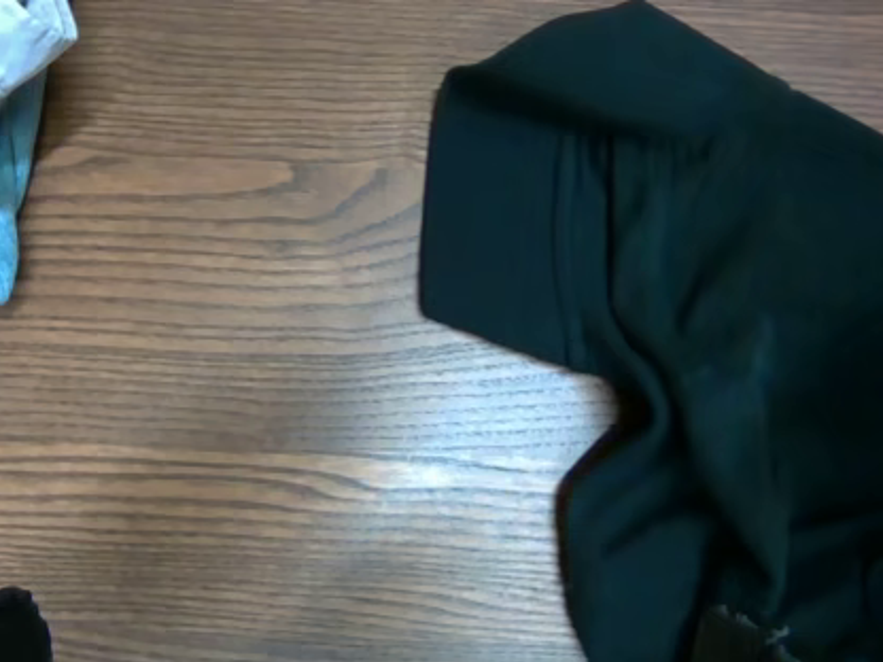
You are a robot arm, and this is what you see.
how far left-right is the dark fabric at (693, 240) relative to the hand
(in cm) 13.5 to the right
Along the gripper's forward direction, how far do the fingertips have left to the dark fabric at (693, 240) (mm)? 214
